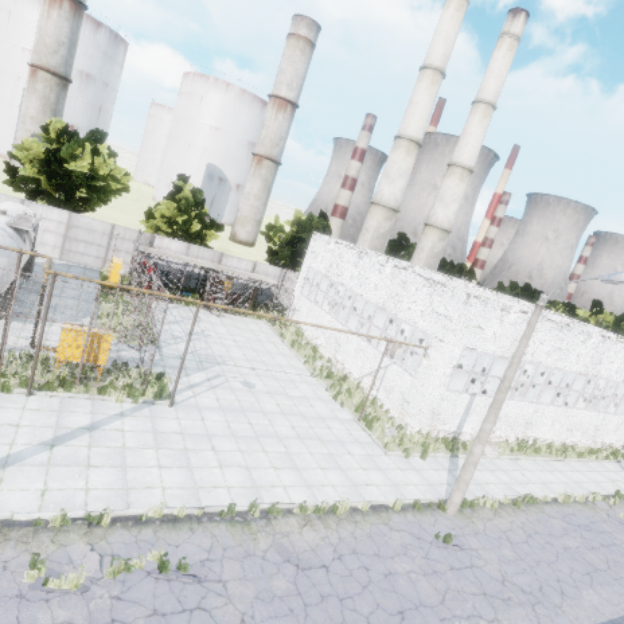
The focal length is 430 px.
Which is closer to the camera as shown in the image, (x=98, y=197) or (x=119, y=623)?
(x=119, y=623)

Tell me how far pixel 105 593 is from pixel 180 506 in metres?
3.21

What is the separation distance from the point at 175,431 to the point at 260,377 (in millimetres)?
7807

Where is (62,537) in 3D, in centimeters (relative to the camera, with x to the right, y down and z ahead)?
(-583, 529, 1033)

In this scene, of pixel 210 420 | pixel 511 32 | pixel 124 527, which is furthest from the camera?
pixel 511 32

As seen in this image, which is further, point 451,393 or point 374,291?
point 374,291

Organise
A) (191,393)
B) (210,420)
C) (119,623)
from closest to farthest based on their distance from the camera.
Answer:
(119,623) → (210,420) → (191,393)

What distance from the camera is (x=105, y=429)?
1478 centimetres

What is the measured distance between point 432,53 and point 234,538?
40.3 m

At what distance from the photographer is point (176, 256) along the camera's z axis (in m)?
32.5

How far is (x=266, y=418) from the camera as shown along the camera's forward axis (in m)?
19.1

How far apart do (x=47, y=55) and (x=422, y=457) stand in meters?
76.5

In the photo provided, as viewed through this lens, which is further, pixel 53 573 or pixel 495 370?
pixel 495 370

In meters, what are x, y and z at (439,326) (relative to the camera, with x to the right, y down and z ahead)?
(6.56, 0.74, 21.88)

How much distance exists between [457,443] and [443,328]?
263 inches

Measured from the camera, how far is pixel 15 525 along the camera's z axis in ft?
33.7

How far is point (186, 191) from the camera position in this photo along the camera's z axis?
37.2m

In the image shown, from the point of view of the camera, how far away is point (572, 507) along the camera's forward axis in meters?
20.2

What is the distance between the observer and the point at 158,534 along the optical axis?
11.3 m

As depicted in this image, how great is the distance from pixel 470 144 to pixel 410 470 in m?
34.0

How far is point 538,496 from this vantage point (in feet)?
65.7

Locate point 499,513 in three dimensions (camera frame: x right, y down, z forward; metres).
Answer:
(7.80, 8.33, 17.64)

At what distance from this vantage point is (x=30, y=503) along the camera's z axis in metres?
11.0
